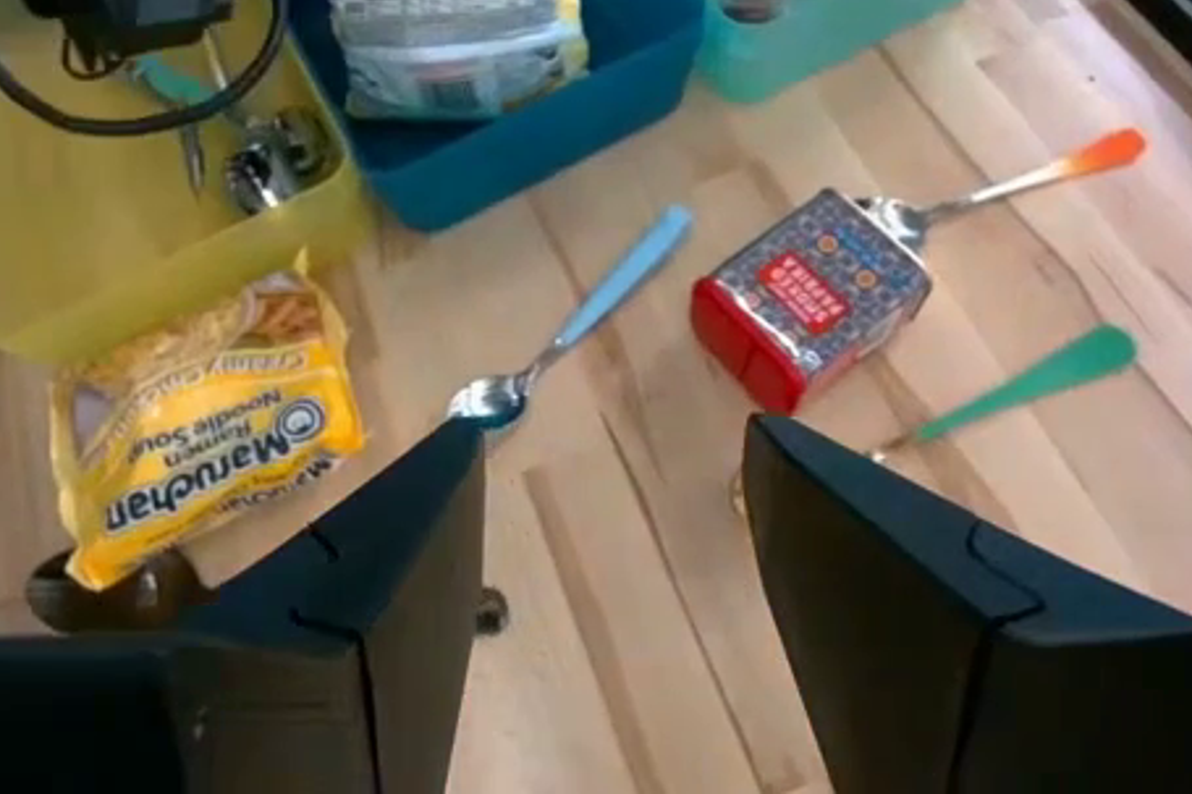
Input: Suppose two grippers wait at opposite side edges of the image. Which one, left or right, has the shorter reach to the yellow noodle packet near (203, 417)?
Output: Left
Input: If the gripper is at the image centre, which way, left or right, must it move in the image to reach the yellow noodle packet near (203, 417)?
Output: Left
